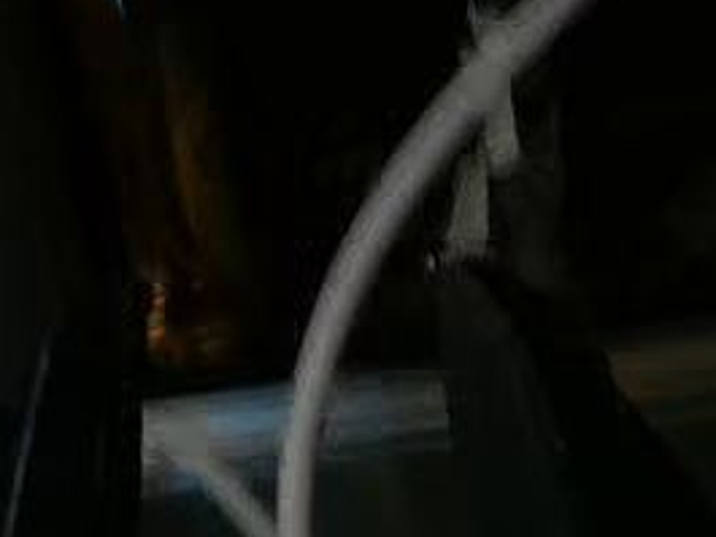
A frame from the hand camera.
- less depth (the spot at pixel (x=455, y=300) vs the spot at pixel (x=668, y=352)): The spot at pixel (x=455, y=300).
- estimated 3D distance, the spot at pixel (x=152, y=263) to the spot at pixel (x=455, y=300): 38.8cm.
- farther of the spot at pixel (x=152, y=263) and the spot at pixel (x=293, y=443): The spot at pixel (x=152, y=263).
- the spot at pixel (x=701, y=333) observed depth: 46.4cm.
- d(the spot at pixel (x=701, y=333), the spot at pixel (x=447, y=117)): 16.6cm.
